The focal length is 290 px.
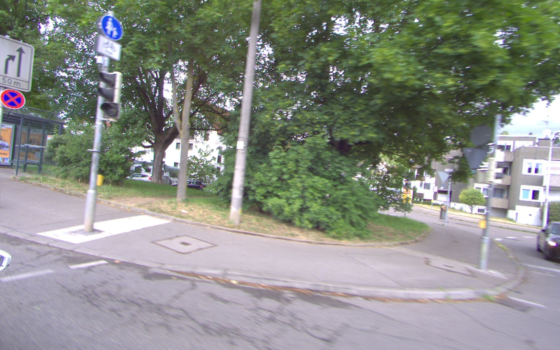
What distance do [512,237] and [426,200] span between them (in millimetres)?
40172

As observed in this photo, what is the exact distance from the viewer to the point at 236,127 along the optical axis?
9620 mm

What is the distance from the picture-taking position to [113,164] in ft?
37.6

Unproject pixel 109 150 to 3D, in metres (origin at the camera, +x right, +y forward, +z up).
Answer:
(-6.72, 11.29, 1.20)

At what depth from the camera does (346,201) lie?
832 centimetres

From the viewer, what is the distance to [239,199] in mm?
7734

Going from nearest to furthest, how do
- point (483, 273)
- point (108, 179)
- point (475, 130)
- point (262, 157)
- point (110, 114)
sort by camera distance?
point (110, 114) < point (483, 273) < point (475, 130) < point (262, 157) < point (108, 179)

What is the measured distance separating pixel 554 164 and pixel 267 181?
119 ft

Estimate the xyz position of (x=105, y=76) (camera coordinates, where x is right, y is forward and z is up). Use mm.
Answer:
(-3172, 5190, 1844)

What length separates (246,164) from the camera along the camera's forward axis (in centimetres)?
889

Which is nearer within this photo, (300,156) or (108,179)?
(300,156)

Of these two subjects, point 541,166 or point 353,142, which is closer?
point 353,142

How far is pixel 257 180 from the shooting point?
9.31 metres

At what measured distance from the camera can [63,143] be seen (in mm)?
11542

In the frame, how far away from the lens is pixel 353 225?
28.9 ft

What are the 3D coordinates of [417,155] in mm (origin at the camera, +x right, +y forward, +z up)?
(7490, 15806, 1420)

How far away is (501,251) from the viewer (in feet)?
36.2

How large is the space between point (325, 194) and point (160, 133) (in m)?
15.3

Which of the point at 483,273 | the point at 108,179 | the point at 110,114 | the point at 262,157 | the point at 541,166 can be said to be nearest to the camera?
the point at 110,114

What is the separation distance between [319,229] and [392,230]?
383cm

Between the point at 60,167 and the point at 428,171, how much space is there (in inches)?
661

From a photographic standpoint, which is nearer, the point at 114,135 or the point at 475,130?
the point at 475,130

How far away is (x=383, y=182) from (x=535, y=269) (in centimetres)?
1003
